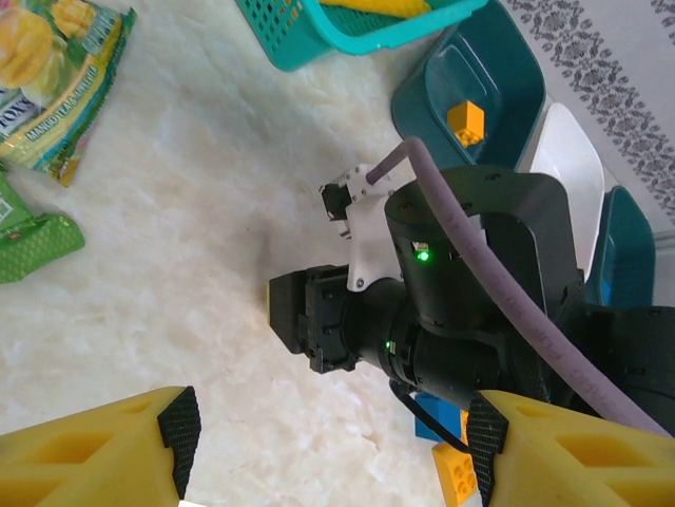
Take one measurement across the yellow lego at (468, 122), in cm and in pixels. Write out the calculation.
Actual size ≈ 5.1 cm
Edges: (457, 106), (480, 140)
Size in pixels = sqrt((480 - 457)^2 + (140 - 106)^2) = 41 px
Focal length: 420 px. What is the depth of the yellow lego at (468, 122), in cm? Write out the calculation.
Depth = focal length * actual size / size in pixels = 420 * 5.1 / 41 = 52.2 cm
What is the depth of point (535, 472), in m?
0.066
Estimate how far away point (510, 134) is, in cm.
53.0
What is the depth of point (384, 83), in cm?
46.9
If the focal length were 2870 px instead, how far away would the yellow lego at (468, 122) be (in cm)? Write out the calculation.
Depth = focal length * actual size / size in pixels = 2870 * 5.1 / 41 = 357.0 cm
